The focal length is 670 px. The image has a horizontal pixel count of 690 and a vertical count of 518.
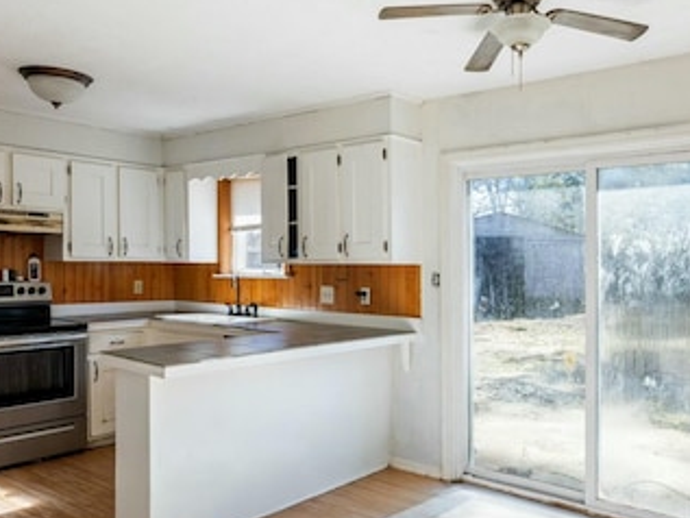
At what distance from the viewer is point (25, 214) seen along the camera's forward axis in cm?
509

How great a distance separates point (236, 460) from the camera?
3.64 meters

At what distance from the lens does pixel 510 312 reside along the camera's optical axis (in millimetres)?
4170

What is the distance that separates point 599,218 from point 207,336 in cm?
286

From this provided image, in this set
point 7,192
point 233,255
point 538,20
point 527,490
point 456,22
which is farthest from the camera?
point 233,255

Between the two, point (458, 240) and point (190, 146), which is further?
point (190, 146)

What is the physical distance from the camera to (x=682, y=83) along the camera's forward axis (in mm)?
3388

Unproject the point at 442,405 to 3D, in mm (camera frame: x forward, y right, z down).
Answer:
(4340, 651, 964)

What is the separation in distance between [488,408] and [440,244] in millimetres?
1105

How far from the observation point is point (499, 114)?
13.5ft

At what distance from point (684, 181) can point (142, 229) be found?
4.21 metres

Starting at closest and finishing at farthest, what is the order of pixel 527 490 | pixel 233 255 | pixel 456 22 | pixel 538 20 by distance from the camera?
1. pixel 538 20
2. pixel 456 22
3. pixel 527 490
4. pixel 233 255

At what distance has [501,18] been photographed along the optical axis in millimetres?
2485

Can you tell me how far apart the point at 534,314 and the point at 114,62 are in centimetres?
281

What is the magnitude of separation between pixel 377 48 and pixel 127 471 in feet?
8.07

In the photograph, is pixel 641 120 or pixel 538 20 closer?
pixel 538 20

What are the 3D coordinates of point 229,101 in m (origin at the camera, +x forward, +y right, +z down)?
(4.64, -0.76, -1.06)

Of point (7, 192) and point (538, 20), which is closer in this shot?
point (538, 20)

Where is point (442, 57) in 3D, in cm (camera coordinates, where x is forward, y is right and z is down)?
(358, 53, -107)

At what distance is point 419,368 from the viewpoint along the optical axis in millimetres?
4492

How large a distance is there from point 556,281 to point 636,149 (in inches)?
34.9

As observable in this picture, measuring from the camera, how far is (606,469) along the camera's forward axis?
12.2 ft

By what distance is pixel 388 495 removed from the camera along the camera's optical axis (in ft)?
13.3
